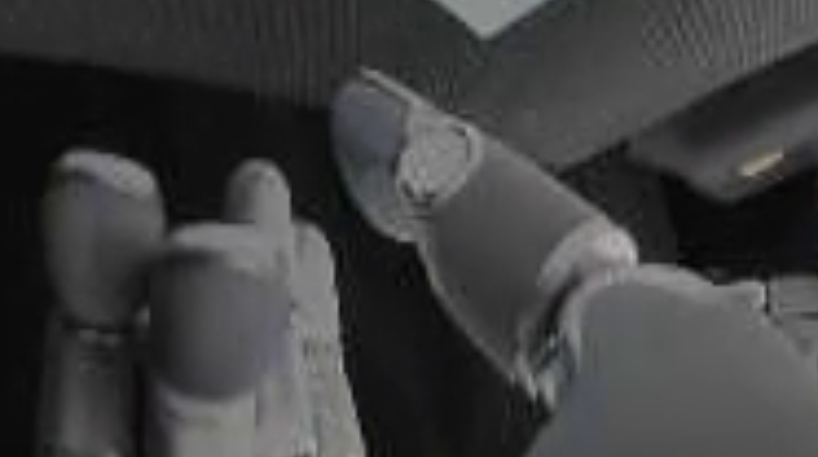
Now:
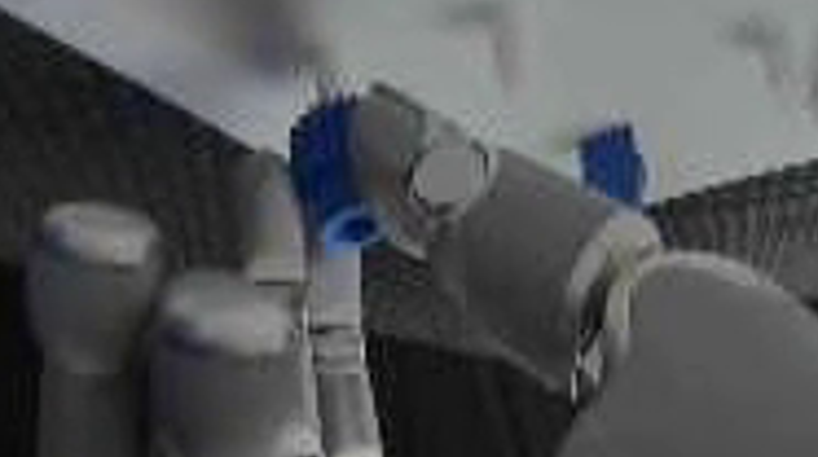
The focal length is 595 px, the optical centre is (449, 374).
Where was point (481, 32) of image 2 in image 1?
out of view
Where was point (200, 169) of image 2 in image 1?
out of view
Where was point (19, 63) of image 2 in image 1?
out of view
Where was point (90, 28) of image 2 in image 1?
out of view
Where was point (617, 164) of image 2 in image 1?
out of view
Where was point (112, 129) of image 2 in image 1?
out of view
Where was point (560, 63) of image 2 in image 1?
out of view
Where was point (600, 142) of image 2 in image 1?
out of view
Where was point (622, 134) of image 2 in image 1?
out of view
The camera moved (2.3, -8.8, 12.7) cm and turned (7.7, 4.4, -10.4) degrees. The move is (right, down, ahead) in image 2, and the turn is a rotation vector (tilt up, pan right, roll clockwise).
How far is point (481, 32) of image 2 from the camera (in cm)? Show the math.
In image 1: out of view, so can't triangulate
Depth ≈ 12.6 cm
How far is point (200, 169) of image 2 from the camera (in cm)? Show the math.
In image 1: out of view, so can't triangulate
Depth ≈ 16.7 cm
